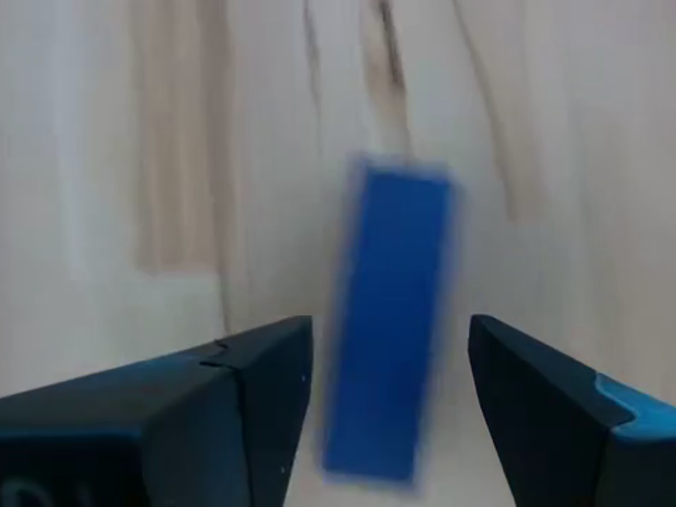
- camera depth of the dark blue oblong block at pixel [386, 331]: 12 centimetres.
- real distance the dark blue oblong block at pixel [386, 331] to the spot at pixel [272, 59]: 8 centimetres.
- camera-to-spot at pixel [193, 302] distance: 13 centimetres.
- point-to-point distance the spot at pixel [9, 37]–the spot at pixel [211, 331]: 10 centimetres.
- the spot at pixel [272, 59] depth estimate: 13 centimetres.
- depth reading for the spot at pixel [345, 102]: 12 centimetres.
